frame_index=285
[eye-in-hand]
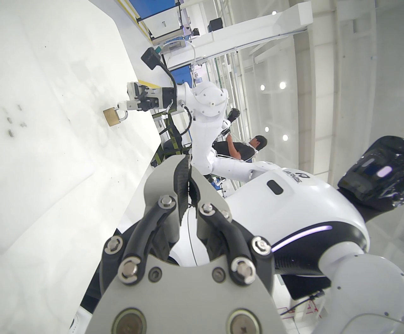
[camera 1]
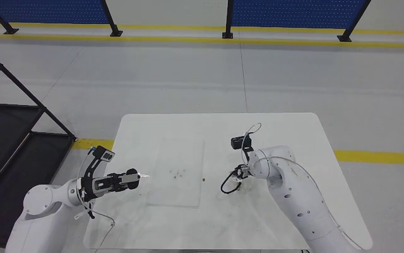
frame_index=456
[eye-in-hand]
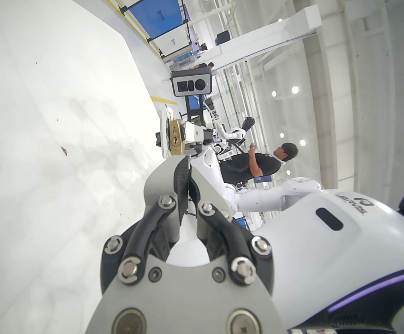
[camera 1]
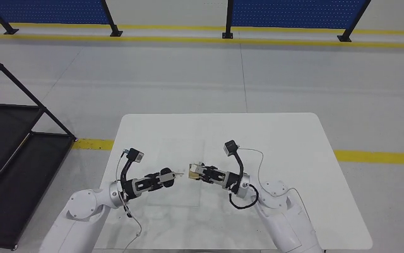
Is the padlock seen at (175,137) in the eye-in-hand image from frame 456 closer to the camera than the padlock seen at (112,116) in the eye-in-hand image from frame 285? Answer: yes
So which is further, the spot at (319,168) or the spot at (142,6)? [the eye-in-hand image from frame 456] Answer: the spot at (319,168)
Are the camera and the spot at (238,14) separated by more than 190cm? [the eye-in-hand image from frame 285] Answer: yes
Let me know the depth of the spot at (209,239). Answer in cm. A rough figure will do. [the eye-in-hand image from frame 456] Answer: roughly 9cm
